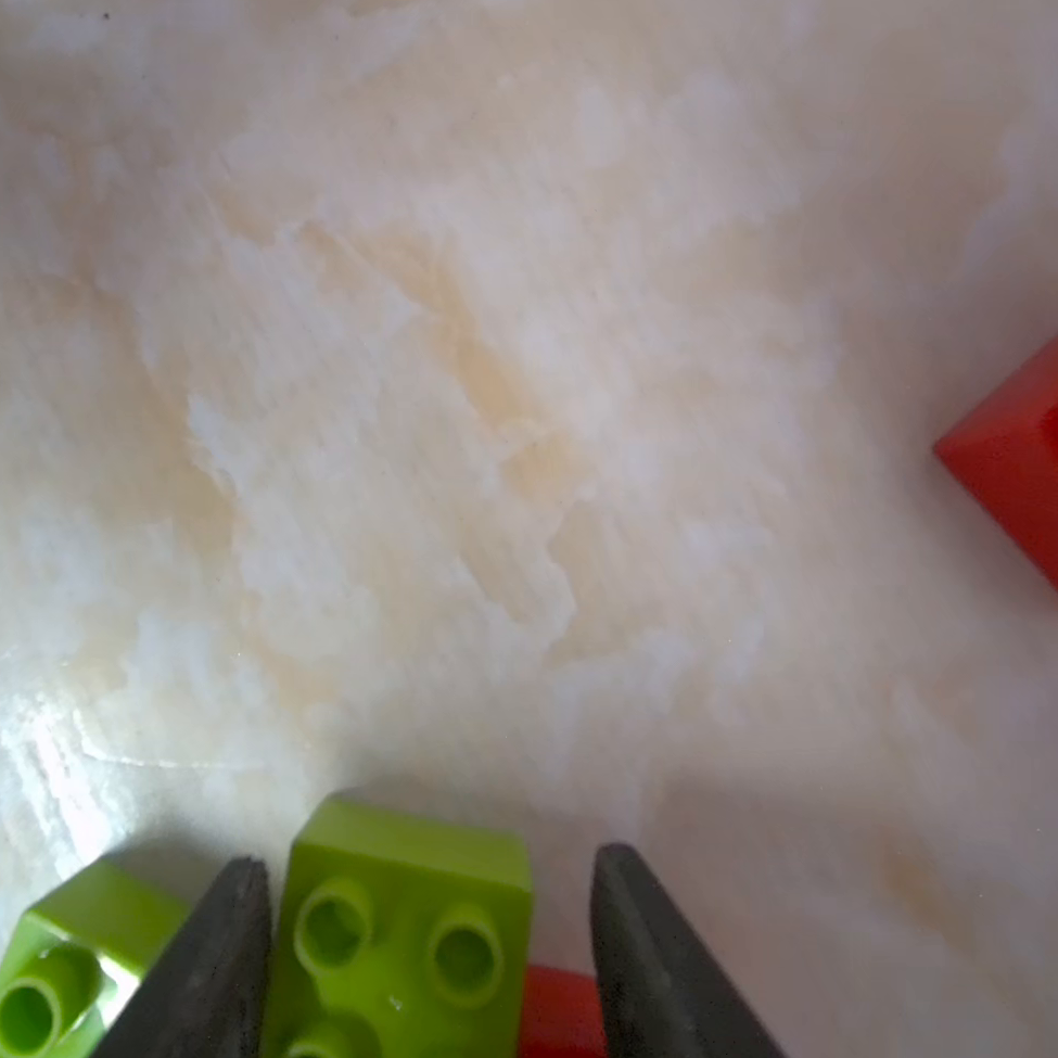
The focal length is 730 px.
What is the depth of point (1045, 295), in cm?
11.6
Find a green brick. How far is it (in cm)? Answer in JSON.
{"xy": [407, 897], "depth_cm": 9.0}
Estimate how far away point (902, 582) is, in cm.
11.2
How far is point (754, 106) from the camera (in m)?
0.12
